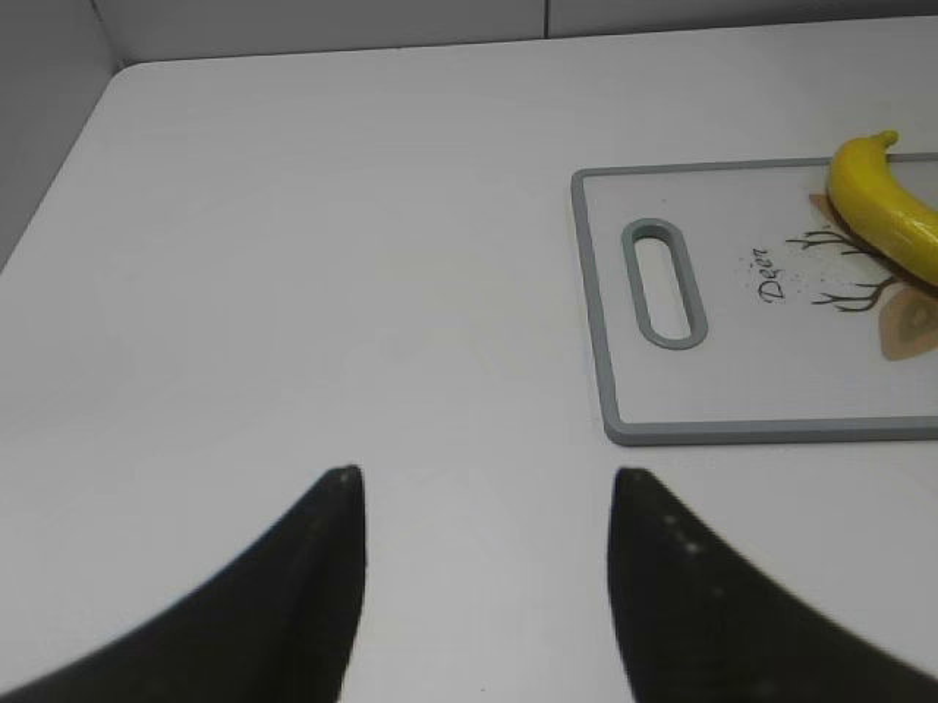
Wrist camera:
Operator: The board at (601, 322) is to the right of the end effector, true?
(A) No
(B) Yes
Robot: B
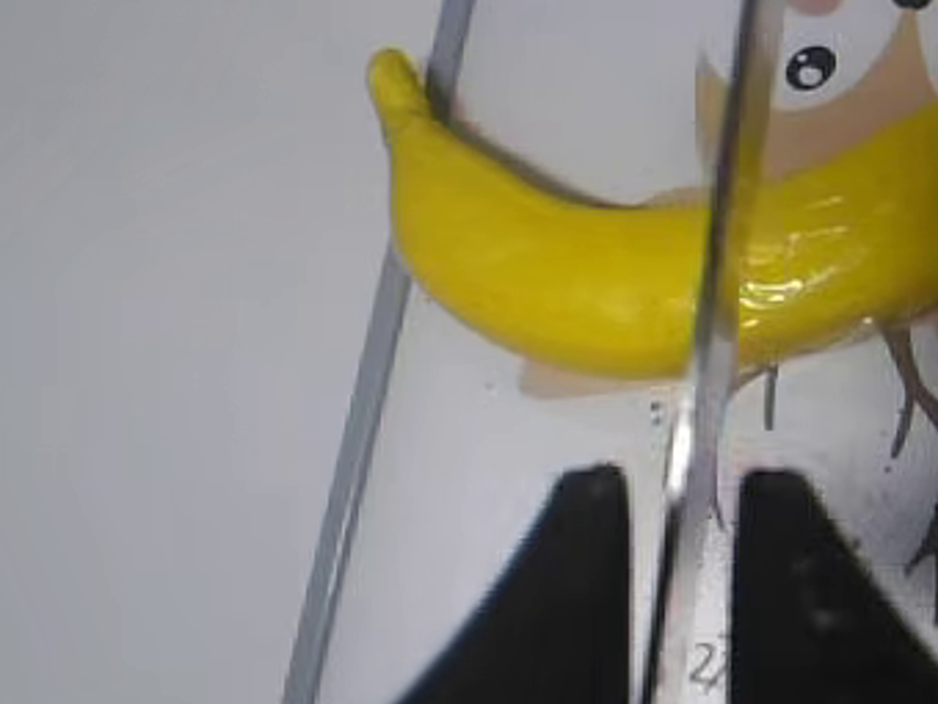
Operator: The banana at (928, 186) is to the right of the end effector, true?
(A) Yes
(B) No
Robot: A
